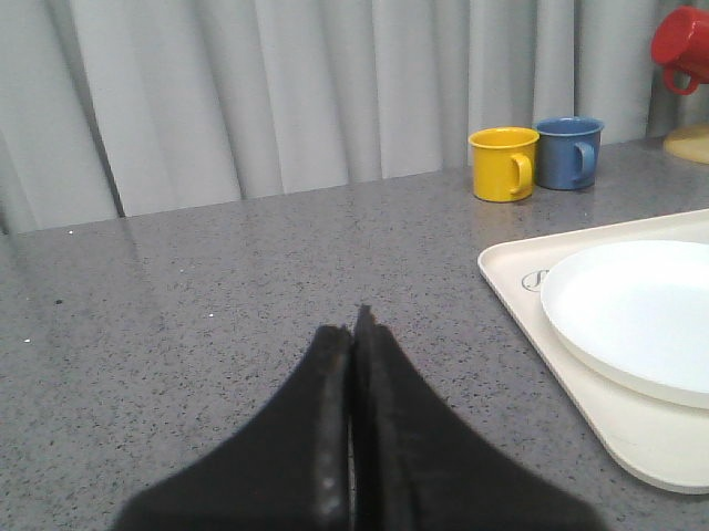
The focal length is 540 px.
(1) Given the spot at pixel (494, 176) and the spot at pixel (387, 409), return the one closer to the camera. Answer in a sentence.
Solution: Between the spot at pixel (494, 176) and the spot at pixel (387, 409), the one more in the foreground is the spot at pixel (387, 409).
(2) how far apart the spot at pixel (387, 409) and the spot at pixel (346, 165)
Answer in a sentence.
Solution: In the real scene, the spot at pixel (387, 409) and the spot at pixel (346, 165) are separated by 671 mm, point to point.
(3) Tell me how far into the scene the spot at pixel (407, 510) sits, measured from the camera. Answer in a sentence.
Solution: Seen from the camera, the spot at pixel (407, 510) lies at a depth of 63 mm.
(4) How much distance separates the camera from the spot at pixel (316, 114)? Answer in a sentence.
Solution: From where the picture was taken, the spot at pixel (316, 114) is about 702 mm away.
